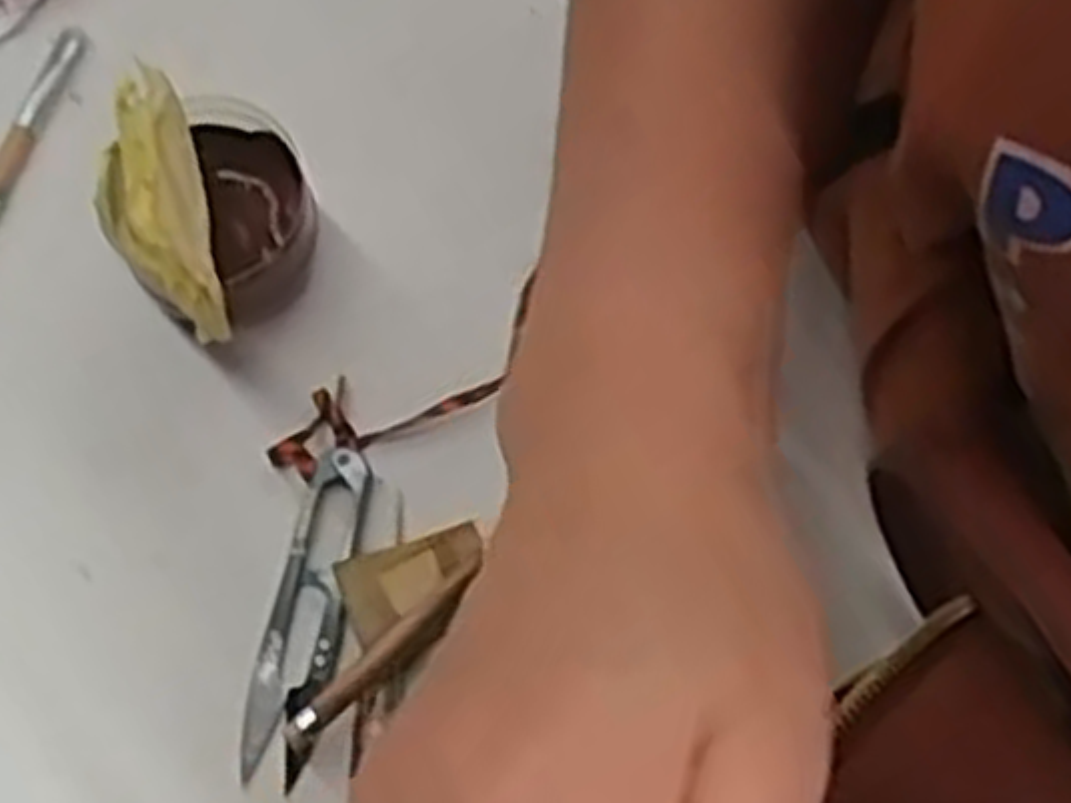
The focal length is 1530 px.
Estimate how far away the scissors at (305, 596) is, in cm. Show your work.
Edges: (352, 447), (250, 784)
Real size across the view: about 10.6 cm
Apparent size = sqrt((352 - 250)^2 + (784 - 447)^2) = 352 px
Depth = focal length * real size / apparent size = 1530 * 10.6 / 352 = 46.1 cm
